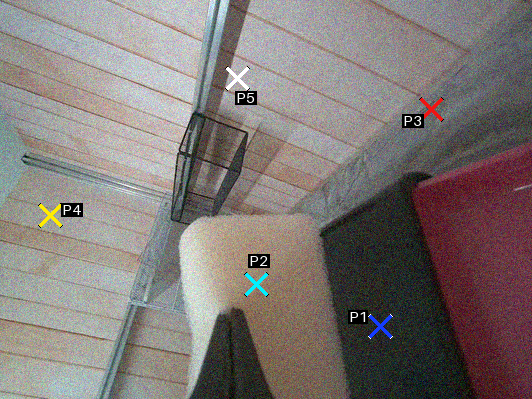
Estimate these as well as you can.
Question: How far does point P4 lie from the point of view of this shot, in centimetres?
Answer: 65.9 centimetres.

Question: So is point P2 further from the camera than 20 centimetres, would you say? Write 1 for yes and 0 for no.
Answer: 0

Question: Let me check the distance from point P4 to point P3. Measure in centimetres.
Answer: 104.9 centimetres.

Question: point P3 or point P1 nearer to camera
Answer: Point P1.

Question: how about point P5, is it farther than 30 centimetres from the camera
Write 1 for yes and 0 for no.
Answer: 1

